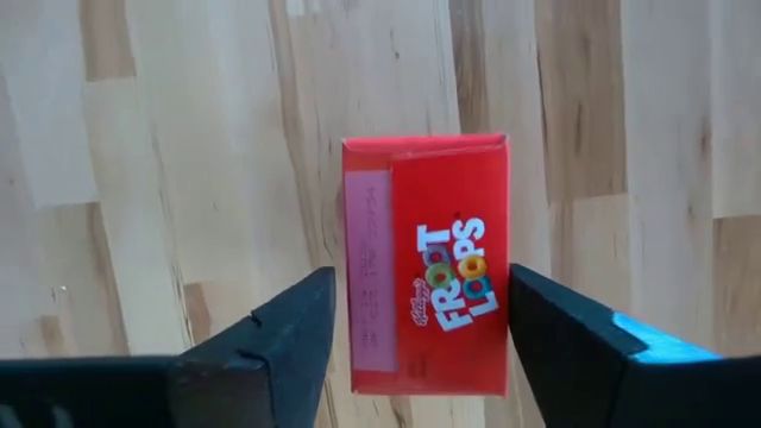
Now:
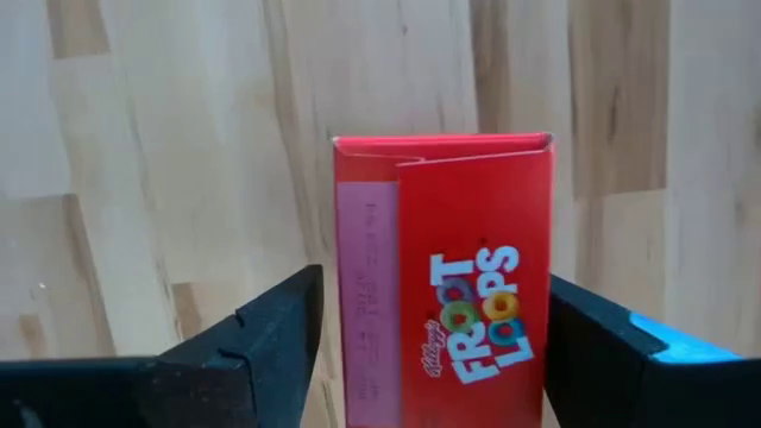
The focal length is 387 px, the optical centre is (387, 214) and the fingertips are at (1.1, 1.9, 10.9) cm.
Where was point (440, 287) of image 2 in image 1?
[425, 252]
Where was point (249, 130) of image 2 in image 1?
[259, 145]
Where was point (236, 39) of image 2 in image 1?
[249, 66]
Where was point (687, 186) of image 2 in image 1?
[646, 191]
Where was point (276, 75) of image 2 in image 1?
[284, 98]
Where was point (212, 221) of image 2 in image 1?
[223, 226]
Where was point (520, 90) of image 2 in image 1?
[497, 109]
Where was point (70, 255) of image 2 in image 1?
[91, 258]
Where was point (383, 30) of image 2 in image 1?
[379, 56]
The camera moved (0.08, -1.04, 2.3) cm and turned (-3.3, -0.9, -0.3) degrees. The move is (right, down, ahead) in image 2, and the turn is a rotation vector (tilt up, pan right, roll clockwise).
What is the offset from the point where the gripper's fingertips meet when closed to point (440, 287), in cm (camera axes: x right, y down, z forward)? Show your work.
Match in image 1: (425, 252)
Lens distortion: small
Without the rotation = (425, 252) rotated by (3.3, 0.9, 0.3) degrees = (431, 230)
Disparity in y = 230 - 287 = -57 px
Pixels from centre = 230 - 214 = 16 px
Depth = (focal length * move down - pixels from centre * move ahead) / disparity = (387 * (-1.04) - 16 * 2.3) / (-57) = (-402.48 - 36.8) / (-57) = -439.28 / (-57) = 7.7 cm
Right of the camera = (x - centre x) * depth / focal length = (440 - 387) * 7.7 / 387 = 1.1 cm
Down from the camera = (y - centre y) * depth / focal length = (287 - 214) * 7.7 / 387 = 1.5 cm
Offset = (right, down, depth) - fingertips = (1.1, 1.5, 7.7) - (1.1, 1.9, 10.9) = (0.0, -0.4, -3.2) cm
Is that point where the fingertips would close? maybe
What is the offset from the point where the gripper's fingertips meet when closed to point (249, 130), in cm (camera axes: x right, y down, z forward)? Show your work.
Match in image 1: (259, 145)
Lens distortion: small
Without the rotation = (259, 145) rotated by (3.3, 0.9, 0.3) degrees = (265, 121)
Disparity in x = 265 - 249 = 16 px
Pixels from centre = 265 - 387 = -122 px
Depth = (focal length * move right - pixels from centre * move ahead) / disparity = (387 * 0.08 - (-122) * 2.3) / 16 = (30.96 - (-280.6)) / 16 = 311.56 / 16 = 19.5 cm
Right of the camera = (x - centre x) * depth / focal length = (249 - 387) * 19.5 / 387 = -7.0 cm
Down from the camera = (y - centre y) * depth / focal length = (130 - 214) * 19.5 / 387 = -4.2 cm
Offset = (right, down, depth) - fingertips = (-7.0, -4.2, 19.5) - (1.1, 1.9, 10.9) = (-8.1, -6.1, 8.6) cm
Is that point where the fingertips would close? no
